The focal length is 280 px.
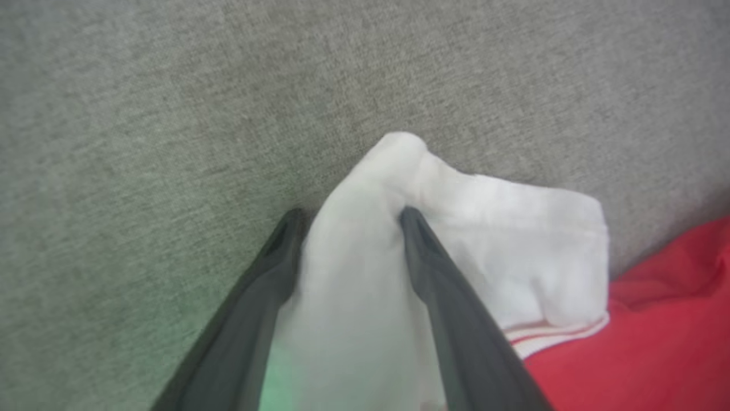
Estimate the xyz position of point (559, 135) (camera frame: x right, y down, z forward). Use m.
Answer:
(0.064, -0.020, 0.090)

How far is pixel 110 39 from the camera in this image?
66mm

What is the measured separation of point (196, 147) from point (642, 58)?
5.60 inches

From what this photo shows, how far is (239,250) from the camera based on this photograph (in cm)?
8.0

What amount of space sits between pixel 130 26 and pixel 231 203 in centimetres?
5.0

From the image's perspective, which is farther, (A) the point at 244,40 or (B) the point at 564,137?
(B) the point at 564,137

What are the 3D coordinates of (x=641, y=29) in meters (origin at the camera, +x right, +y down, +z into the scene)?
(0.094, -0.057, 0.089)

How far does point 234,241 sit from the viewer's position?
0.260 ft

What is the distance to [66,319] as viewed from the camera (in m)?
0.072

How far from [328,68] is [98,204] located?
0.071 metres

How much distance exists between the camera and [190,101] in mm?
71

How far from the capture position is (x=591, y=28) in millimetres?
84

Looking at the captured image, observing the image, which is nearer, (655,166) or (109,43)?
(109,43)

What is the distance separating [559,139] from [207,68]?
106mm

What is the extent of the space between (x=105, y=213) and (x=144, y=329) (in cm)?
3.5

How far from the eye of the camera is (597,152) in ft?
0.302

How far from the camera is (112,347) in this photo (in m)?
0.076

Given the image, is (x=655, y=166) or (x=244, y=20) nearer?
(x=244, y=20)

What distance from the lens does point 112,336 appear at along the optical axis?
7.6 cm

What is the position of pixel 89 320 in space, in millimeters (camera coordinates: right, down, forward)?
(-77, 35, 74)
